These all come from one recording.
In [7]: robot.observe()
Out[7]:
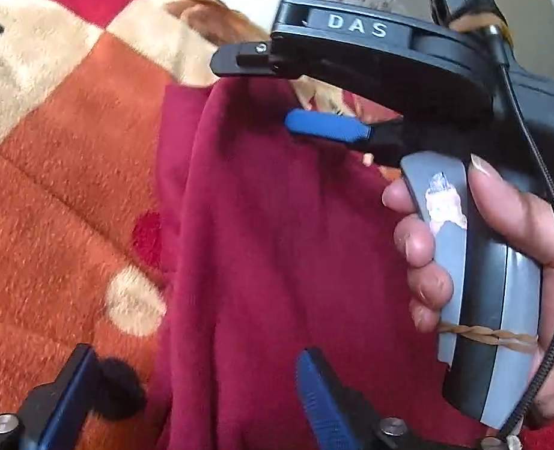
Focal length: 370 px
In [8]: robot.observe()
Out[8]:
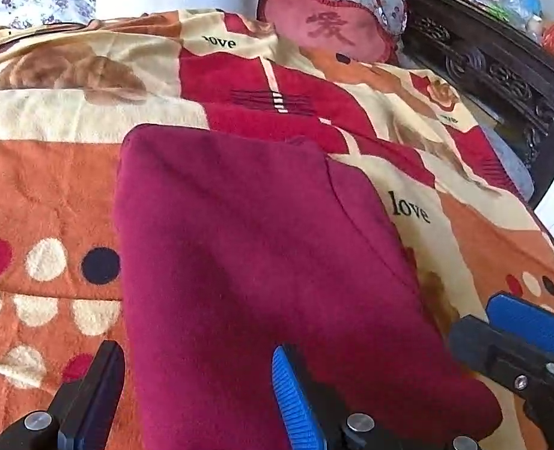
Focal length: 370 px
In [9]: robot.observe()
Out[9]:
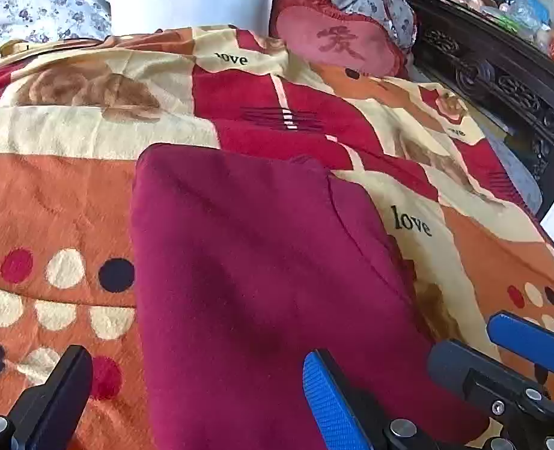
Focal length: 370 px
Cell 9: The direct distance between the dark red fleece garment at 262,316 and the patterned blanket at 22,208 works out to 228 mm.
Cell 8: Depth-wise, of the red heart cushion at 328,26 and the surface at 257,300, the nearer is the surface at 257,300.
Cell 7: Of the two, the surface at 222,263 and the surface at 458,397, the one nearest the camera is the surface at 458,397.
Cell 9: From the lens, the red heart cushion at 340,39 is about 877 mm away.
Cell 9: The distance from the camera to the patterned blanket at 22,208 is 261 mm.
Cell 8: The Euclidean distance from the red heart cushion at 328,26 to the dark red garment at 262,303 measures 873 mm.
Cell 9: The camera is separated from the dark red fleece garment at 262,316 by 196 mm.
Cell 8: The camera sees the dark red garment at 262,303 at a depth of 181 mm.
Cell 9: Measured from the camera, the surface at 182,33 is 568 mm away.
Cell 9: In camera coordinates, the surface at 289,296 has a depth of 208 mm.
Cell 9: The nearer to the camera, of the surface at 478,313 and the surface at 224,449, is the surface at 224,449.
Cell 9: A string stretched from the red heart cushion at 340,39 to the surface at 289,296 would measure 867 mm.
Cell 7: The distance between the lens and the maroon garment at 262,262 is 176 mm.
